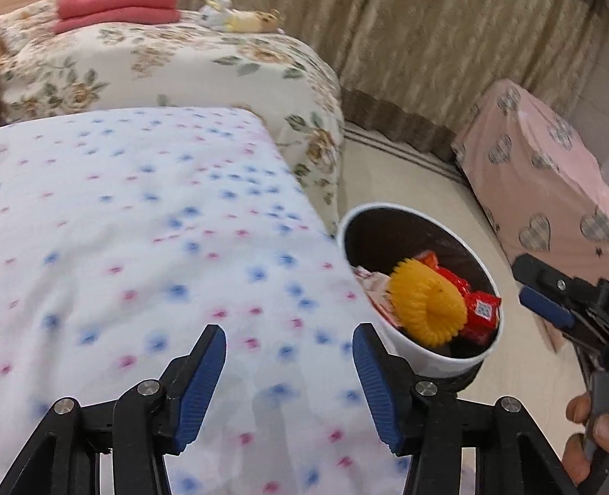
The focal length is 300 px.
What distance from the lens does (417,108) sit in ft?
6.01

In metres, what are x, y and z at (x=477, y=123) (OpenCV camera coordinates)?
(1.176, -0.836, 1.684)

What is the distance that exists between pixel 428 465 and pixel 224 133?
1.128ft

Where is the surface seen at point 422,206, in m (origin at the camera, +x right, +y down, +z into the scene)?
(0.596, -0.208, 1.436)

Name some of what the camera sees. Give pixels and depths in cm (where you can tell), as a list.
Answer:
- round trash bin (428,357): 20.3 cm
- yellow foam net (426,306)
- red snack bag (477,310): 23.4 cm
- dotted cover (114,245): 17.5 cm

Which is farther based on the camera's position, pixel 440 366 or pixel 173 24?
pixel 173 24

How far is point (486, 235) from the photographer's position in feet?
4.81

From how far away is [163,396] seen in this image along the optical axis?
68mm

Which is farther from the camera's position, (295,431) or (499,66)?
(499,66)

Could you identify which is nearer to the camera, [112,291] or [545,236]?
[112,291]

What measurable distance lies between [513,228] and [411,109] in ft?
3.44

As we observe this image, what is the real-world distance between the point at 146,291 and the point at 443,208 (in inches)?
63.32

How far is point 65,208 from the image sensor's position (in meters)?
0.18

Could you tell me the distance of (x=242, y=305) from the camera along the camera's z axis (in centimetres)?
17.6

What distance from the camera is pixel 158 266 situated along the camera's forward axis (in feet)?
0.57

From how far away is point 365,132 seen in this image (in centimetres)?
192.5

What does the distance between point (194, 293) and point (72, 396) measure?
95mm

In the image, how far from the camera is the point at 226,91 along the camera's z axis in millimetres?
772
